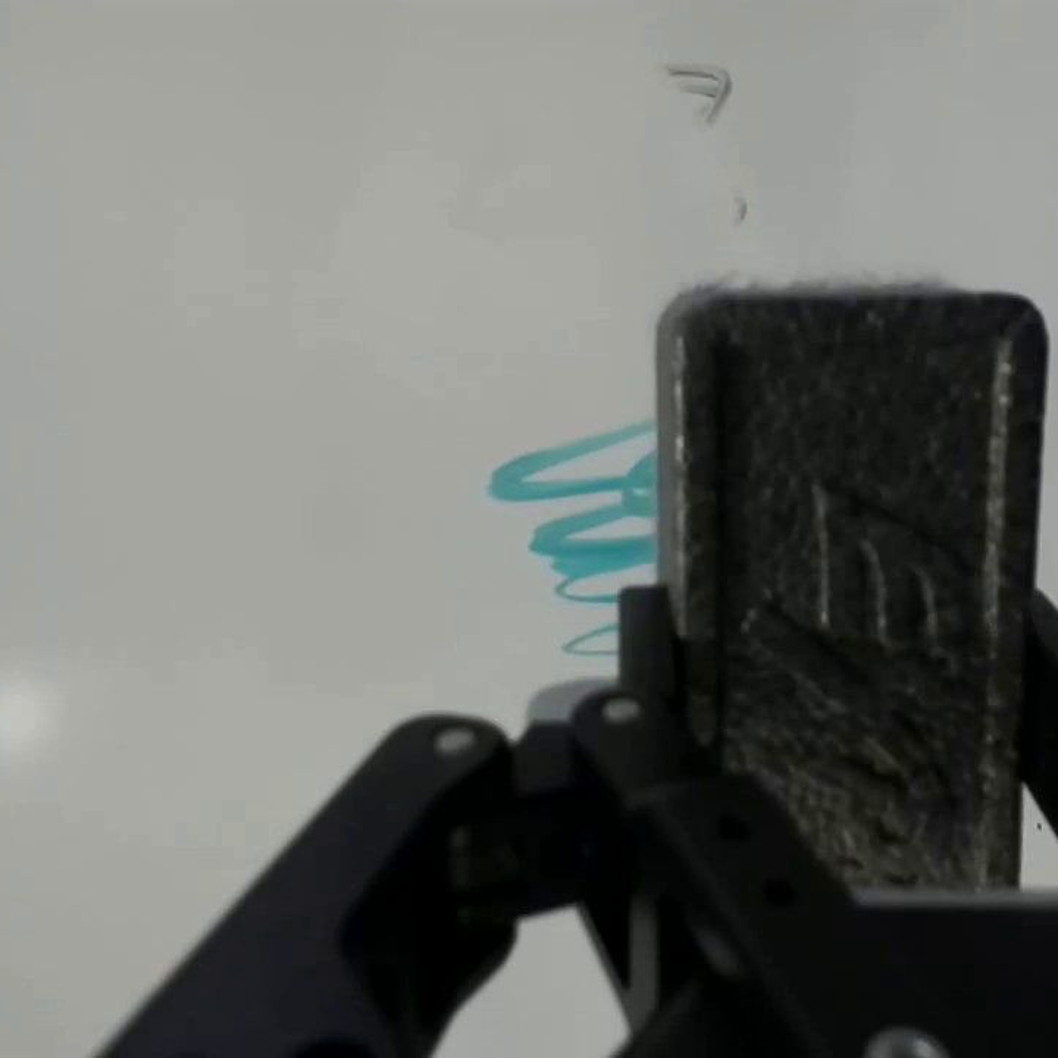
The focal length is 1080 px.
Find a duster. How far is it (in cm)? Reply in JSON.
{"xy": [857, 516], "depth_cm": 14.1}
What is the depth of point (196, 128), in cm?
27.6
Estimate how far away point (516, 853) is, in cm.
11.6
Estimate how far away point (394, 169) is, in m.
0.277
